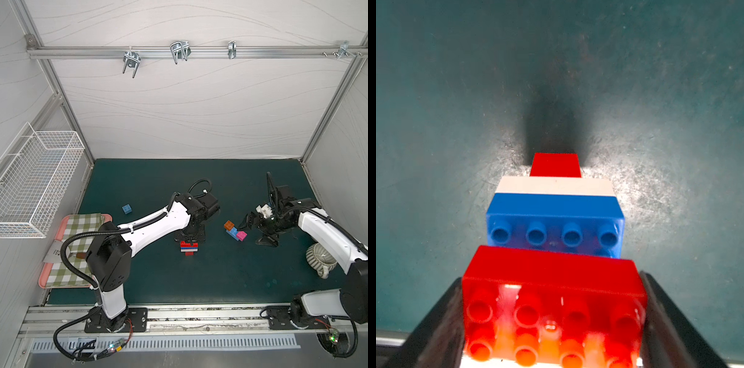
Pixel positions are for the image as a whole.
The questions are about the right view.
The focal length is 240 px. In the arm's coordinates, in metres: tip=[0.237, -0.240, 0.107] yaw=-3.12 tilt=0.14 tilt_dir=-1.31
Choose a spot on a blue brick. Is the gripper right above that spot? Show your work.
Blue brick: pixel (554, 225)
Spot straight below the gripper: (549, 295)
Offset right in the picture ~ 0.001 m
Offset up in the picture ~ 0.017 m
Picture right, in the arm's axes = (cos(yaw), sin(yaw)) = (cos(-3.12), sin(-3.12)) = (-1.000, -0.022)
Picture up, in the arm's axes = (-sin(yaw), cos(yaw)) = (0.022, -1.000)
Move = offset right * picture right + offset up * picture up = 0.001 * (-1.000, -0.022) + 0.017 * (0.022, -1.000) = (-0.001, -0.017) m
Goal = tip + move = (0.237, -0.240) + (-0.001, -0.017) = (0.236, -0.257) m
Distance to move = sqrt((-0.001)**2 + (-0.017)**2) = 0.017 m
Lined up (within 0.02 m)? 0.017 < 0.02, so yes
